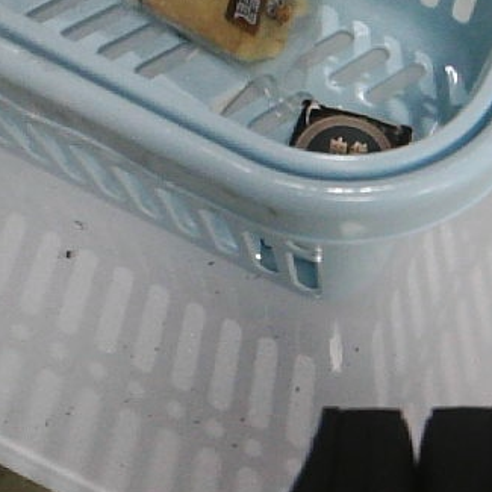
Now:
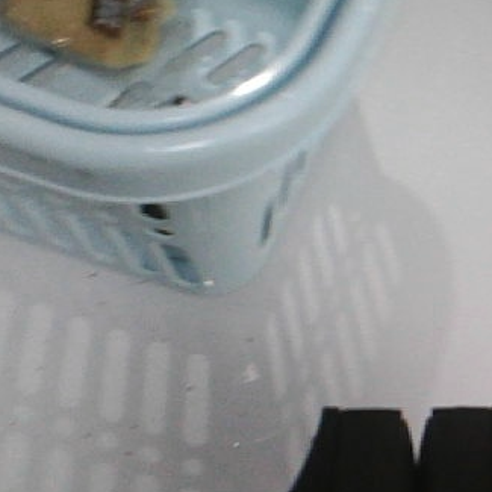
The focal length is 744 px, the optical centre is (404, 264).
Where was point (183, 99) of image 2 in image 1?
[310, 101]
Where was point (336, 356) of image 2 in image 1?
[437, 375]
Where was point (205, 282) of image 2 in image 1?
[323, 289]
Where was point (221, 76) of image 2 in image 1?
[346, 78]
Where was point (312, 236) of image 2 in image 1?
[424, 251]
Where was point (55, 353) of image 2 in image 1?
[170, 337]
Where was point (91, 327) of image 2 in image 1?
[205, 316]
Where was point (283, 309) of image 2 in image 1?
[390, 321]
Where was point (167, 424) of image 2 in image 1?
[269, 421]
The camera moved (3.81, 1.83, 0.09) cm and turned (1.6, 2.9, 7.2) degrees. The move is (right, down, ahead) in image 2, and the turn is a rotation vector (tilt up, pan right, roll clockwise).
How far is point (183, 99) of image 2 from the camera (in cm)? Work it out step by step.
Match in image 1: (310, 101)
Lens distortion: small
Without the rotation = (310, 101) rotated by (-1.6, -2.9, -7.2) degrees = (254, 137)
Disparity in x = 254 - 183 = 71 px
Pixels from centre = 254 - 404 = -150 px
Depth = (focal length * move right - pixels from centre * move ahead) / disparity = (744 * 3.81 - (-150) * 0.09) / 71 = (2834.64 - (-13.5)) / 71 = 2848.14 / 71 = 40.1 cm
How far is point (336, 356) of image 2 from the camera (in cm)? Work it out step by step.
Match in image 1: (437, 375)
Lens distortion: small
Without the rotation = (437, 375) rotated by (-1.6, -2.9, -7.2) degrees = (414, 393)
Disparity in x = 414 - 336 = 78 px
Pixels from centre = 414 - 404 = 10 px
Depth = (focal length * move right - pixels from centre * move ahead) / disparity = (744 * 3.81 - 10 * 0.09) / 78 = (2834.64 - 0.9) / 78 = 2833.74 / 78 = 36.3 cm
